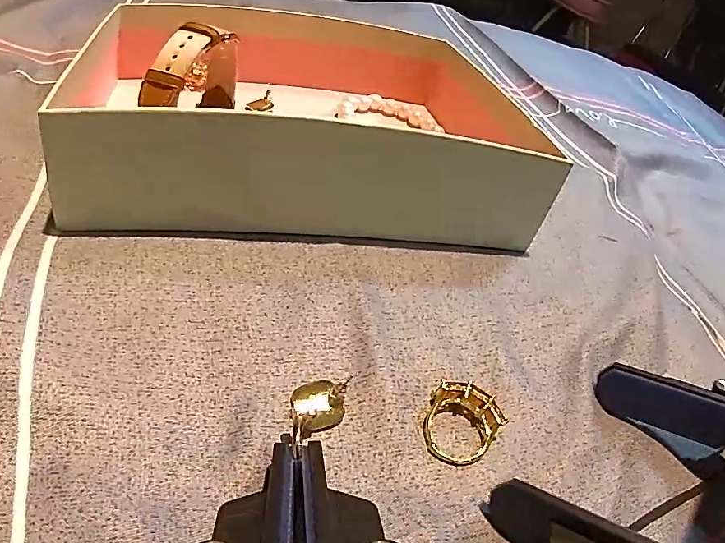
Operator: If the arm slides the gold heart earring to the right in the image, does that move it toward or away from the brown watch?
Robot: Away from.
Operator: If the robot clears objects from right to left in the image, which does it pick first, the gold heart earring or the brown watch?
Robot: The gold heart earring.
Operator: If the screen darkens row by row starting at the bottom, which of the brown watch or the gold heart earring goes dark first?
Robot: The gold heart earring.
